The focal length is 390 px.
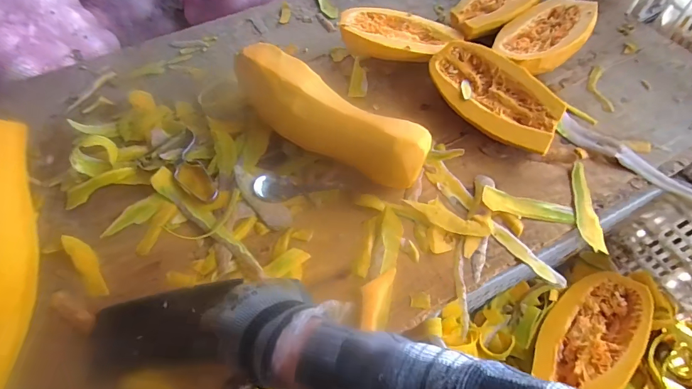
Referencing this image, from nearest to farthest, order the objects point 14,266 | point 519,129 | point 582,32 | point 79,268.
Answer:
point 14,266, point 79,268, point 519,129, point 582,32

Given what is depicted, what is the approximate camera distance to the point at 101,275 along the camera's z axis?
50.1 centimetres

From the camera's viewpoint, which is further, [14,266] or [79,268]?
[79,268]

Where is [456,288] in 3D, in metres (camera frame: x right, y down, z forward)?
(0.138, 0.118, 0.483)

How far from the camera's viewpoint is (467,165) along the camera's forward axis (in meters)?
0.60

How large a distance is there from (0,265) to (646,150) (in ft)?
2.53

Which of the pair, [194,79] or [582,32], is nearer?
[582,32]

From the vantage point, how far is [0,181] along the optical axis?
23.3 centimetres

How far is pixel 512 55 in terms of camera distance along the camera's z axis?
619 mm

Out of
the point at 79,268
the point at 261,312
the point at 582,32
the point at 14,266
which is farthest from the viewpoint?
the point at 582,32

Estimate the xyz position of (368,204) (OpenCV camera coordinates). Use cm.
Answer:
(3.2, 1.4, 55.2)

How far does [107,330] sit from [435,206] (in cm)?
43.4

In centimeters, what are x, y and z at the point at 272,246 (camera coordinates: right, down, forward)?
(-9.8, 7.1, 52.0)

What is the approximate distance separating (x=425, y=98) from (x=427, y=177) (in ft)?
0.58

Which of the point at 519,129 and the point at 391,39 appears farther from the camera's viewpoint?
the point at 391,39

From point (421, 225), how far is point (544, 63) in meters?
0.35

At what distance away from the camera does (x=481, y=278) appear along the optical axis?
490 mm

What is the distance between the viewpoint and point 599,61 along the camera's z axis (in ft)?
2.37

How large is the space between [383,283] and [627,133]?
1.568ft

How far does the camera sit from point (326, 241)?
1.717 ft

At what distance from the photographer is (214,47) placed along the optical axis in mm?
798

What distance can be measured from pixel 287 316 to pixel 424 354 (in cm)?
11.3

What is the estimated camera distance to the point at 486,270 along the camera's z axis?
496 mm
